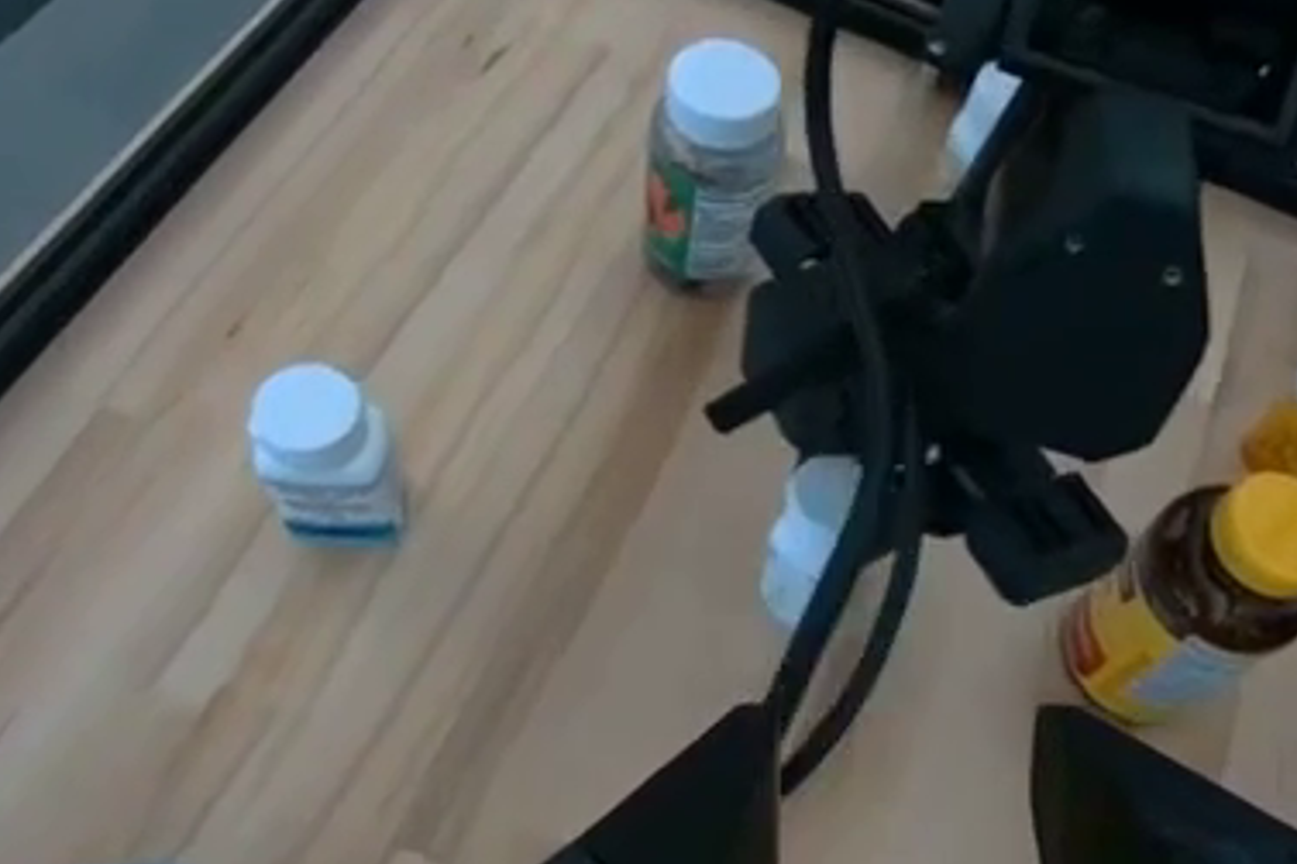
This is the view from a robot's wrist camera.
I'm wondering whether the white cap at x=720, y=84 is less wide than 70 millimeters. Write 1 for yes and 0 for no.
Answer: 1
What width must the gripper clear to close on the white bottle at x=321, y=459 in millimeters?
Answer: Close to 49 millimeters.
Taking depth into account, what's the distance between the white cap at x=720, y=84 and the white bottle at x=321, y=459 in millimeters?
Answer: I'd say 235 millimeters.
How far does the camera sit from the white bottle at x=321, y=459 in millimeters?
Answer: That's 424 millimeters.
